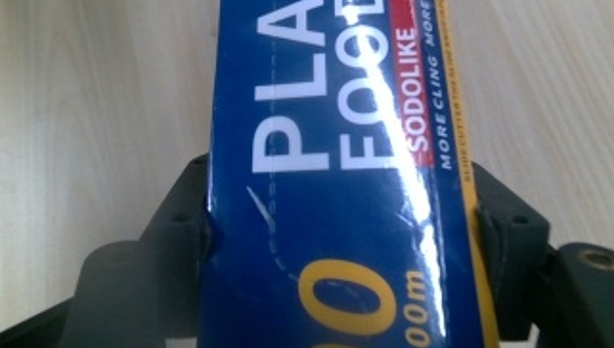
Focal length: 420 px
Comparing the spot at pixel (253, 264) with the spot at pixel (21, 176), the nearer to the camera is the spot at pixel (253, 264).
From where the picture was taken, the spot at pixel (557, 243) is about 18 cm away.
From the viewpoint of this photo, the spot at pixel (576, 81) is 20 cm away.
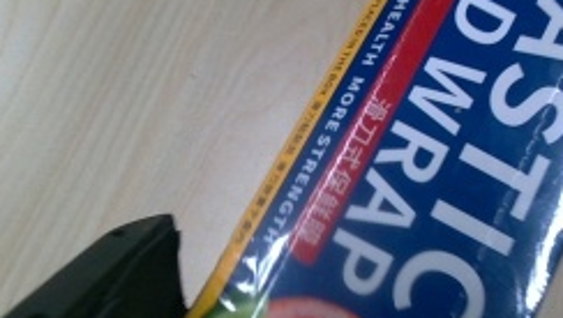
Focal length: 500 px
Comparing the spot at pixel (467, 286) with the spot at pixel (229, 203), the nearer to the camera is the spot at pixel (467, 286).
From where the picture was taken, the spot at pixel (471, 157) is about 8 cm away.
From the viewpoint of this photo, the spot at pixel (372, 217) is 8 cm away.
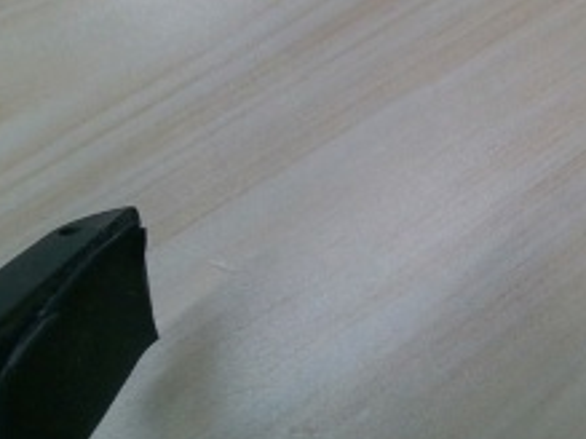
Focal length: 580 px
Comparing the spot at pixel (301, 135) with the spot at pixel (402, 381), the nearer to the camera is the spot at pixel (402, 381).
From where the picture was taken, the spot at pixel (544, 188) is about 12 cm away.
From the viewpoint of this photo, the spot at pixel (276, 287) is 12 cm away.
